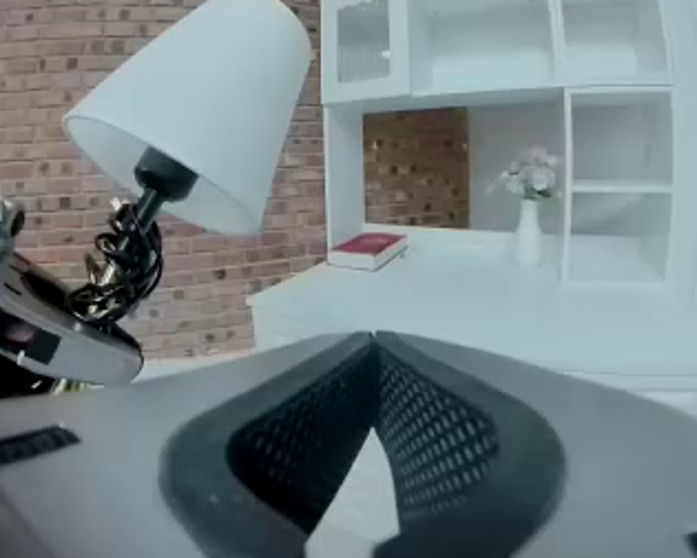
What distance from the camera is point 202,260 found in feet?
3.900

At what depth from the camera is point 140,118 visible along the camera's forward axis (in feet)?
0.520

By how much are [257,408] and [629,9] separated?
124.2 cm

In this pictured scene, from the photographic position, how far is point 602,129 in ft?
2.793

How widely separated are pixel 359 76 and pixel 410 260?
59.0 centimetres

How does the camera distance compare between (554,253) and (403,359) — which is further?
(554,253)

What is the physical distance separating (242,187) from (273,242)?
108.4 cm

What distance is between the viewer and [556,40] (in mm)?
566

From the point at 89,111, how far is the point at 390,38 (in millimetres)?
856

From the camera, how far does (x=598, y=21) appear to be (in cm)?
62.7

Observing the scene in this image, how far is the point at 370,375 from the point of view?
0.368 feet

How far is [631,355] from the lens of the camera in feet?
1.567

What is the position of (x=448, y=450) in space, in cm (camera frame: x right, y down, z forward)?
(2.3, 4.3, 8.1)

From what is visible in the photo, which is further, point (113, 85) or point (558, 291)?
point (558, 291)

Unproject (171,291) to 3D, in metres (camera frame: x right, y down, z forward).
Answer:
(-0.636, 0.068, 1.183)

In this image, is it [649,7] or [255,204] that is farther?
[649,7]

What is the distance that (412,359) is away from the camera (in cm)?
9.7

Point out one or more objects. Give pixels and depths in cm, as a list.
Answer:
- lamp [204, 102]: 17.6 cm
